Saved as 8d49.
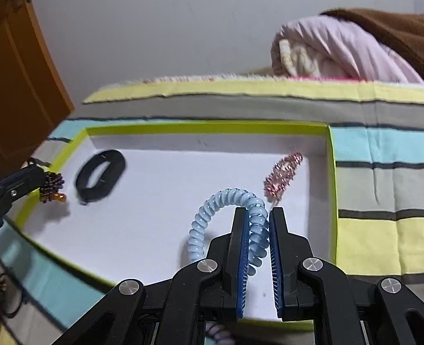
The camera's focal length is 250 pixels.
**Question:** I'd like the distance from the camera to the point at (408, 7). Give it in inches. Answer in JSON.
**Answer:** {"estimate_in": 37.5}

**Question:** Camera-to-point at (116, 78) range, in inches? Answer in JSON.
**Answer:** {"estimate_in": 47.1}

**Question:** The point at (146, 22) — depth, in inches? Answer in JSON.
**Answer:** {"estimate_in": 39.9}

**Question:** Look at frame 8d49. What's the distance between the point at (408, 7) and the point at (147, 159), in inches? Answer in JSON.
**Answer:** {"estimate_in": 68.3}

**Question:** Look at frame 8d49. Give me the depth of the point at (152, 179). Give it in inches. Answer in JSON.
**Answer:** {"estimate_in": 9.3}

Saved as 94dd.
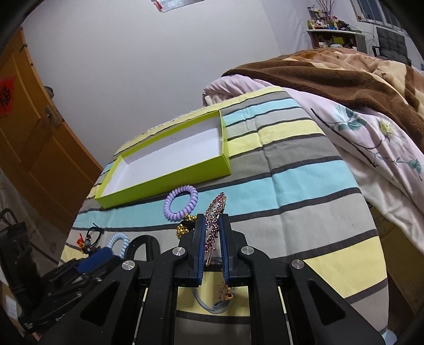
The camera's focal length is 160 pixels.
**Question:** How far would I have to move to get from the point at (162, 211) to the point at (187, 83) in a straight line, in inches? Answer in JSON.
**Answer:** {"estimate_in": 49.6}

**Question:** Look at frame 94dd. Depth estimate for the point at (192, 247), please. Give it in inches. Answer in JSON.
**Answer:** {"estimate_in": 3.2}

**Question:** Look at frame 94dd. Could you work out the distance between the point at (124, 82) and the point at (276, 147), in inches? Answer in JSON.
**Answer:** {"estimate_in": 50.3}

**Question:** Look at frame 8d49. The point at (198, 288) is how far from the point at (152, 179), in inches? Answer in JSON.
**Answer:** {"estimate_in": 6.9}

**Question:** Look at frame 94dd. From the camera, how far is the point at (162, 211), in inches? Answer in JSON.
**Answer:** {"estimate_in": 8.6}

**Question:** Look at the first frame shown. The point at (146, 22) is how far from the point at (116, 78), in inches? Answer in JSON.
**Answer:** {"estimate_in": 13.1}

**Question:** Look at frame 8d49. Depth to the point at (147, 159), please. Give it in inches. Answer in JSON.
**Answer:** {"estimate_in": 10.1}

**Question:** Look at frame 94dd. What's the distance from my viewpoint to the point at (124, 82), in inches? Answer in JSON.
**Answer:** {"estimate_in": 38.3}

